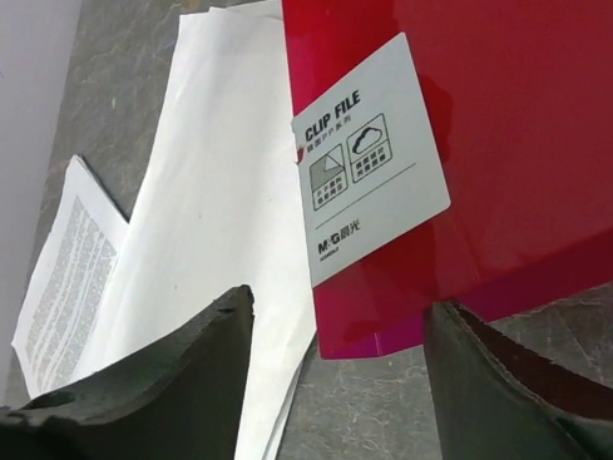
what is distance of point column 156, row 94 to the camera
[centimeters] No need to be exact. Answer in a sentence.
Relative to the camera, point column 156, row 94 sits at a depth of 41 centimeters.

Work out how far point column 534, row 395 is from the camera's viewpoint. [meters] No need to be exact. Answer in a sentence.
Measured from the camera, point column 534, row 395 is 0.07 meters away.

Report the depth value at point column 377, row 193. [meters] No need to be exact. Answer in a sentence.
Seen from the camera, point column 377, row 193 lies at a depth of 0.16 meters.

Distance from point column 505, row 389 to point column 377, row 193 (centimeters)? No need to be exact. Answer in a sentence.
The direct distance between point column 377, row 193 and point column 505, row 389 works out to 9 centimeters.

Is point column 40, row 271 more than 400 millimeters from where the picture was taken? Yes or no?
yes

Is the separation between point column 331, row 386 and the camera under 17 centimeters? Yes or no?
no

